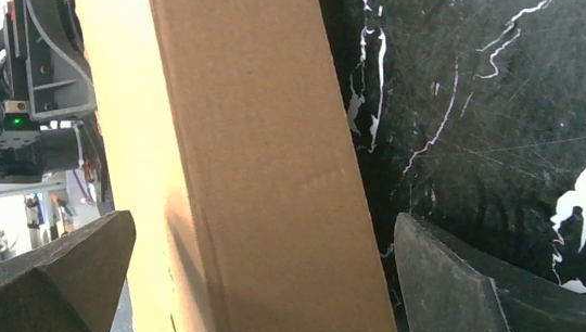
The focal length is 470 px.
(1) I need the actual distance from the spot at pixel 176,322 to the spot at pixel 351,224, not the on-screen one.
Solution: The spot at pixel 176,322 and the spot at pixel 351,224 sit about 2.9 inches from each other.
(2) Distance of the spot at pixel 351,224 from the lens?
Solution: The distance between the lens and the spot at pixel 351,224 is 5.5 inches.
(3) How much farther from the camera is the spot at pixel 367,101 than the spot at pixel 583,326?
Solution: The depth of the spot at pixel 367,101 minus the depth of the spot at pixel 583,326 comes out to 4.6 inches.
(4) What's the spatial distance between the spot at pixel 367,101 and the spot at pixel 411,263?
Solution: As the crow flies, the spot at pixel 367,101 to the spot at pixel 411,263 is 2.7 inches.
(5) the spot at pixel 187,41 vs the spot at pixel 12,256, which is further away
Solution: Checking the spot at pixel 187,41 against the spot at pixel 12,256, the farther from the camera turns out to be the spot at pixel 12,256.
(6) Is the spot at pixel 176,322 farther from the camera than the spot at pixel 411,263?
Solution: yes
